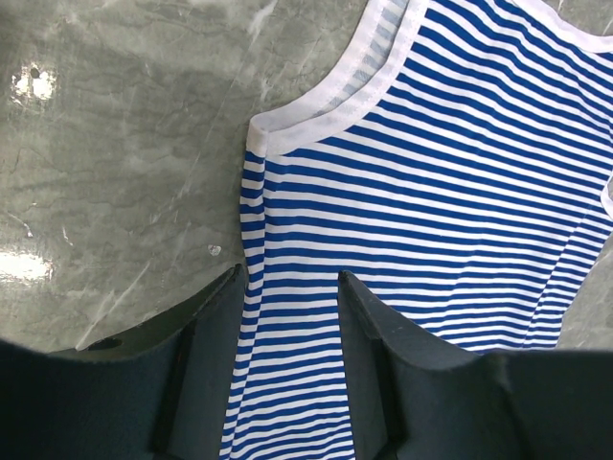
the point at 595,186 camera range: 37 centimetres.
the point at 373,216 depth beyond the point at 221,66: 7 centimetres.
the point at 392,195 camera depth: 25 centimetres.
